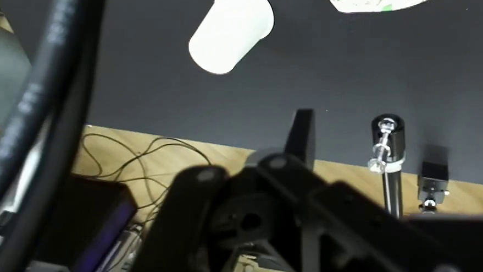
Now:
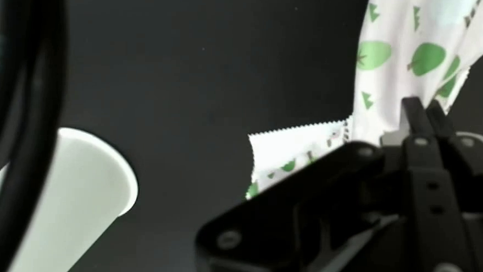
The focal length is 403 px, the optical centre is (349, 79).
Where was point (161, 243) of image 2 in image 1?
[274, 60]
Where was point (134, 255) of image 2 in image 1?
[256, 64]
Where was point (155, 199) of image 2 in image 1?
[279, 33]
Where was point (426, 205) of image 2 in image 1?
on the gripper
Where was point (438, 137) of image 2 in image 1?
on the gripper
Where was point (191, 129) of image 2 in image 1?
out of view
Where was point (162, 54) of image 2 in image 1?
out of view
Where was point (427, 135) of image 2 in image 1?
on the gripper
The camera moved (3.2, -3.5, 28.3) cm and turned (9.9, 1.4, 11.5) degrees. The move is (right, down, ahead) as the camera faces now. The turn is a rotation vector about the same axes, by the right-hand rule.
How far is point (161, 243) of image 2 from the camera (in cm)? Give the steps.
In image 1: (274, 60)
Lens distortion: small
Without the rotation = (274, 60) rotated by (-9.9, -1.4, -11.5) degrees = (268, 146)
Parallax in x = 268 - 161 = 107 px
Pixels from centre = 268 - 349 = -81 px
Depth = (focal length * move right - pixels from centre * move ahead) / parallax = (403 * 3.2 - (-81) * 28.3) / 107 = (1289.6 - (-2292.3)) / 107 = 3581.9 / 107 = 33.5 cm
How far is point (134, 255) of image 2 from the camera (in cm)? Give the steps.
In image 1: (256, 64)
Lens distortion: small
Without the rotation = (256, 64) rotated by (-9.9, -1.4, -11.5) degrees = (250, 154)
Parallax in x = 250 - 134 = 116 px
Pixels from centre = 250 - 349 = -99 px
Depth = (focal length * move right - pixels from centre * move ahead) / parallax = (403 * 3.2 - (-99) * 28.3) / 116 = (1289.6 - (-2801.7)) / 116 = 4091.3 / 116 = 35.3 cm
